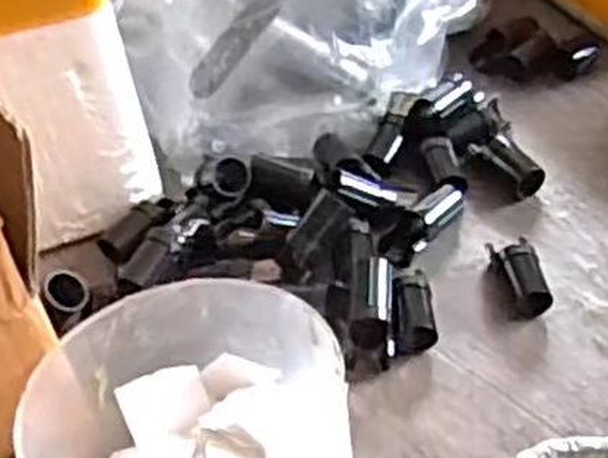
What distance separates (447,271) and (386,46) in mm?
143

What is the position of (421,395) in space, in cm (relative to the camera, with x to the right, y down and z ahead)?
(5.4, 7.7, 43.5)

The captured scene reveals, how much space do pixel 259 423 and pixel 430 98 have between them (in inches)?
9.30

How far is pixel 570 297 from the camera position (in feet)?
1.526

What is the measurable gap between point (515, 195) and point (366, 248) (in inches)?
3.72

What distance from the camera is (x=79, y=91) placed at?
0.490 metres

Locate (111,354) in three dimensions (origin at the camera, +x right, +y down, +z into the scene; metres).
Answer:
(-0.076, 0.051, 0.403)

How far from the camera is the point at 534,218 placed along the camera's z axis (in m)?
0.510

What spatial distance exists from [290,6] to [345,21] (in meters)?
0.032

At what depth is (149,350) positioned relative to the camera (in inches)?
16.10

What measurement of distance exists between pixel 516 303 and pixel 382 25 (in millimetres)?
185

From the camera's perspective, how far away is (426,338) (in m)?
0.450

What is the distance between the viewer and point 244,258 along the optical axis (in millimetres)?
492

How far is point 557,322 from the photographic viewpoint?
0.454m

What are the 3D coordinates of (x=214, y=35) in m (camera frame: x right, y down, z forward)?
(-0.047, -0.106, 0.546)

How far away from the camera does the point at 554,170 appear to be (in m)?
0.538

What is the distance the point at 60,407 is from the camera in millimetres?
386
